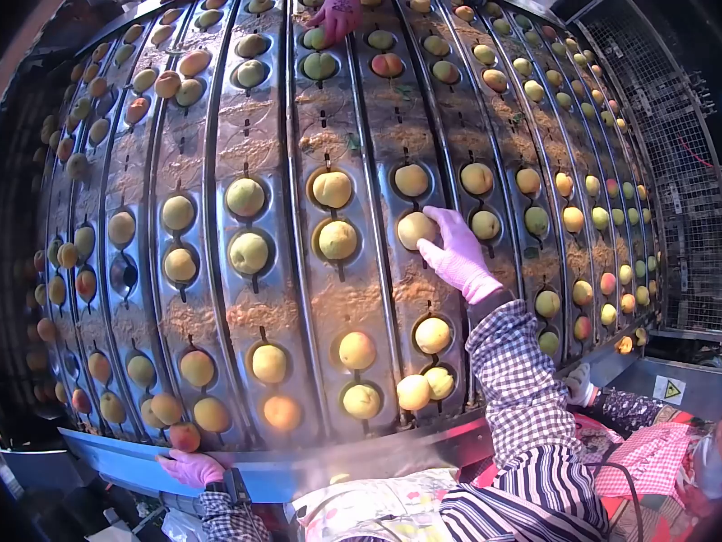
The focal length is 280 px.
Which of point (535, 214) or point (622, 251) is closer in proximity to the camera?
point (535, 214)

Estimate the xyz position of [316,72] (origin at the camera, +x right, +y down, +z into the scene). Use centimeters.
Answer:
(-8.9, -38.1, 43.0)

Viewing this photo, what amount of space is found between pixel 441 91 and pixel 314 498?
848 mm

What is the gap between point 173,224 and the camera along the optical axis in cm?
39.3

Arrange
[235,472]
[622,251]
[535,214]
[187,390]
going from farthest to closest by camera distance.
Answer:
[622,251] > [535,214] > [187,390] > [235,472]

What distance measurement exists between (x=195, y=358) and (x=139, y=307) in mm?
148

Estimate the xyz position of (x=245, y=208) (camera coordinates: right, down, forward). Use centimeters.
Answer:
(-18.4, -9.8, 40.6)

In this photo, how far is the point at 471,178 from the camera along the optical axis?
1.539 ft

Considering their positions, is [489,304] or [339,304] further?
[339,304]

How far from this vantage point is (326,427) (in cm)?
44.0

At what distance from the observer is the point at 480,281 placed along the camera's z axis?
1.141 feet

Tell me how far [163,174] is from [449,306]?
1.898ft

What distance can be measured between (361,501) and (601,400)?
599mm

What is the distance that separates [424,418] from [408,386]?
0.10 meters

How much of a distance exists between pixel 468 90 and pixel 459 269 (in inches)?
17.19

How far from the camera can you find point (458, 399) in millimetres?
466

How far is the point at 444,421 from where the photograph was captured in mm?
445

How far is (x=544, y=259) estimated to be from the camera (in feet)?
1.64

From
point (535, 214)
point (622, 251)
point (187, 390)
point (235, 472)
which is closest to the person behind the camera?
point (235, 472)

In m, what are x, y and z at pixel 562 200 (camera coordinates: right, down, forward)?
(0.485, -0.169, 0.525)

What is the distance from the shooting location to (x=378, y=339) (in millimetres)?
454

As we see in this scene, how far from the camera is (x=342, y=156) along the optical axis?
45.3 cm
